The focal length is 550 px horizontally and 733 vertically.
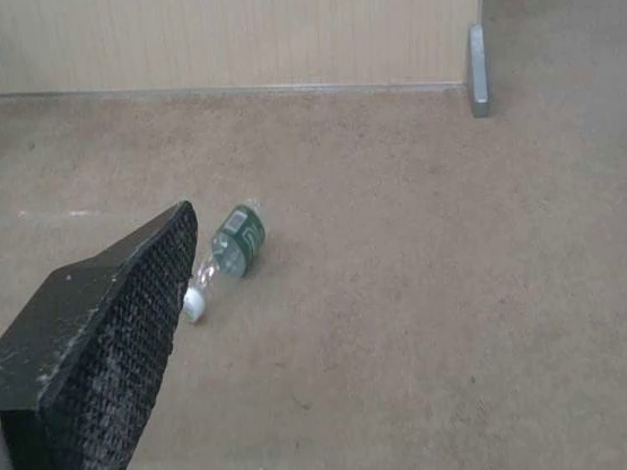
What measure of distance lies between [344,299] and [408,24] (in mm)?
625

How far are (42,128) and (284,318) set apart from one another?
806 mm

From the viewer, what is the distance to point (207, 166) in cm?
105.9

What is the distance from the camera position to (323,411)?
61.1 cm

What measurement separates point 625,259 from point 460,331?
0.863 feet

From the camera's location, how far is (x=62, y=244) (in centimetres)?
92.6

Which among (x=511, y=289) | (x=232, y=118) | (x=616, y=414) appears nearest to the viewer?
(x=616, y=414)

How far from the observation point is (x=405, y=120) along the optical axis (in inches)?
43.70

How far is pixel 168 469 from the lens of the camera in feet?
1.925

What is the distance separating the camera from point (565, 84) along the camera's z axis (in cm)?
115.5

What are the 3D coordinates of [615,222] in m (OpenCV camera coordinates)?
(0.458, -0.014, 0.785)

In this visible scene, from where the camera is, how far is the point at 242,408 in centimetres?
62.9

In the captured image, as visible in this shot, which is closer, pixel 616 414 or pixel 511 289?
pixel 616 414

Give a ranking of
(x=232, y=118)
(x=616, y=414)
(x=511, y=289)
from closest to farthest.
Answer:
(x=616, y=414) → (x=511, y=289) → (x=232, y=118)

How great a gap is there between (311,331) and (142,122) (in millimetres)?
696

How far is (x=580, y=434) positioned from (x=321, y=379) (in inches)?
11.18

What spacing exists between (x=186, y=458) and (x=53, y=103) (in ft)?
3.195

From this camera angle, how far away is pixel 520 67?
1.250m

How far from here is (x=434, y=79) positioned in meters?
1.234

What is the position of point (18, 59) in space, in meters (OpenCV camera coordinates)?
(-0.684, -0.311, 1.363)

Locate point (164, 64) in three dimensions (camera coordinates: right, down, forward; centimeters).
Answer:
(-34.0, -29.7, 131.5)

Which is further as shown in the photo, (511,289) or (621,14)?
(621,14)
